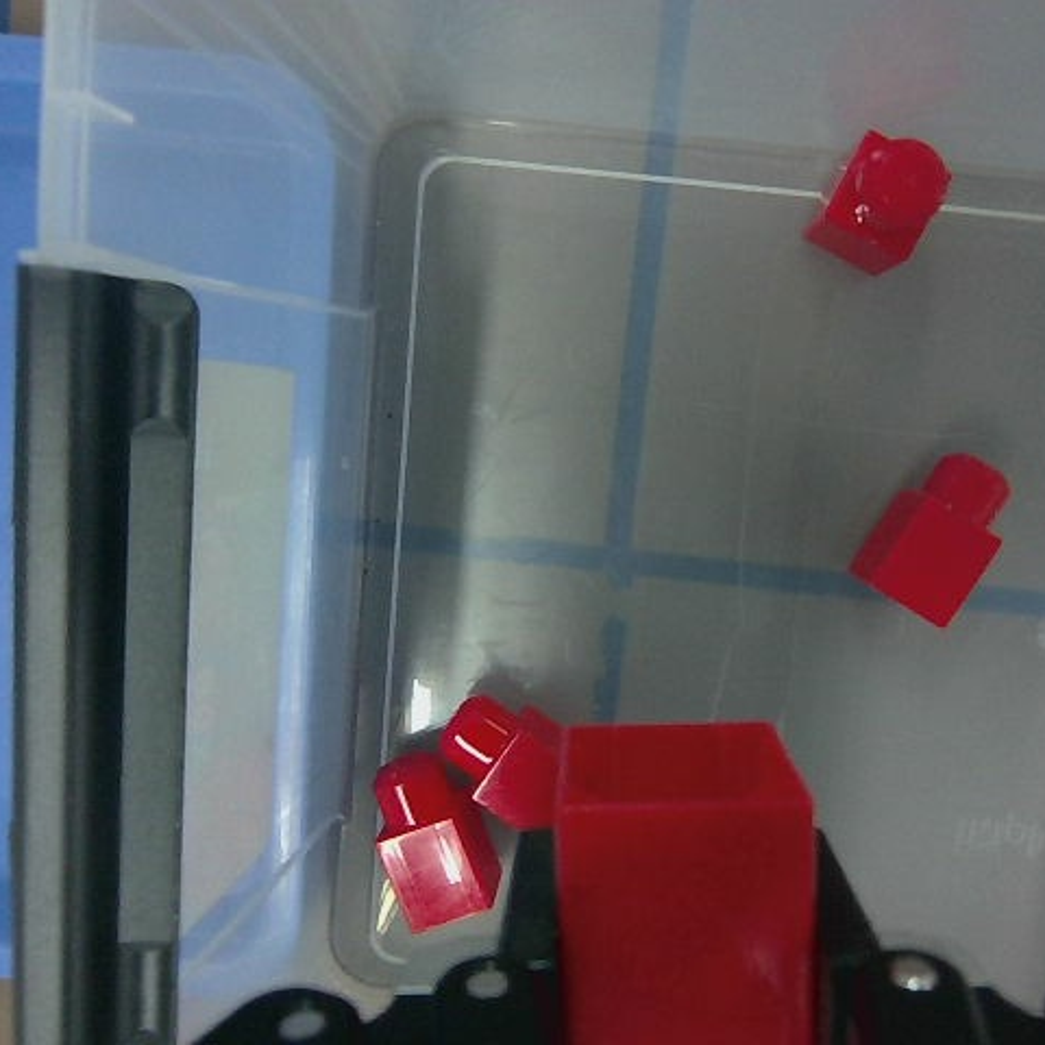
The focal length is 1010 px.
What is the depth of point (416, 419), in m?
0.368
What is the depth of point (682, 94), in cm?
33.0
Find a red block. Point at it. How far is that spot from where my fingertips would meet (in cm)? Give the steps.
Where the fingertips would meet: at (669, 888), depth ≈ 16.0 cm
Red block: at (930, 545), depth ≈ 33.7 cm
Ahead = object depth − fingertip depth = 33.7 − 16.0 = 17.7 cm
Right of the fingertips ≈ 10.1 cm
Down from the fingertips ≈ -5.1 cm
Total distance = √(ahead² + right² + down²) = √(17.7² + 10.1² + (-5.1)²) = 21.0 cm
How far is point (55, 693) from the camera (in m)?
0.205
